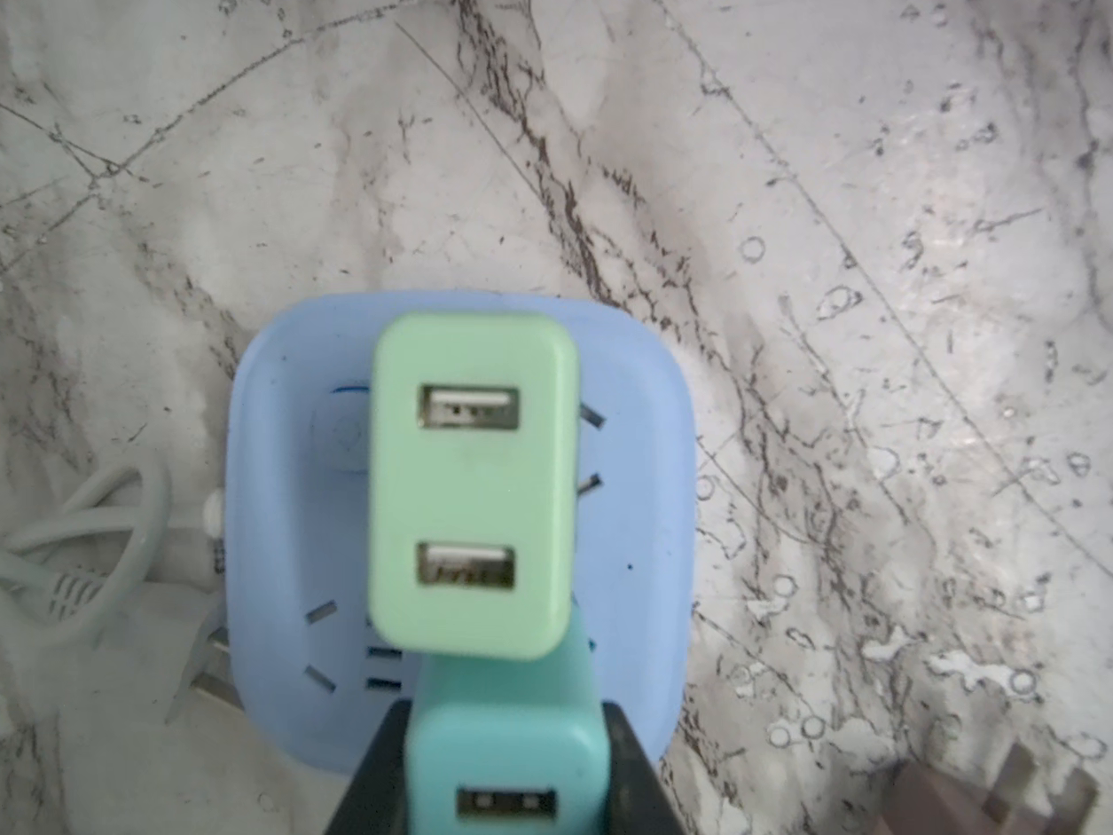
width of the pale green two-port plug at (477,378) in scene: 25 mm
length of the pale green two-port plug at (477,378): 39 mm
depth of the pale green two-port plug at (477,378): 71 mm
